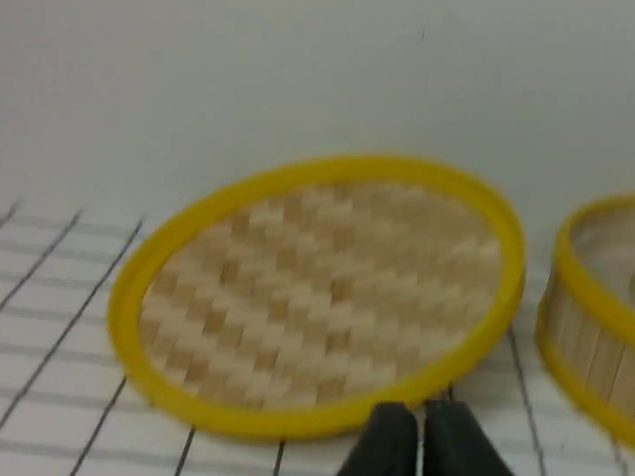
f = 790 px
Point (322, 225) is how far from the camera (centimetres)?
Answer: Roughly 57.7 centimetres
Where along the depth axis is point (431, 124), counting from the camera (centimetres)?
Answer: Roughly 60.0 centimetres
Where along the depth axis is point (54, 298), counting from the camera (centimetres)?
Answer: Roughly 53.7 centimetres
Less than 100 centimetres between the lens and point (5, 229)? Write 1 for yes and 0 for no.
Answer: 1
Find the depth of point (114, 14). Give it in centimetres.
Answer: Roughly 58.3 centimetres
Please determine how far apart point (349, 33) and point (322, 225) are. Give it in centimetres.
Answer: Roughly 13.9 centimetres
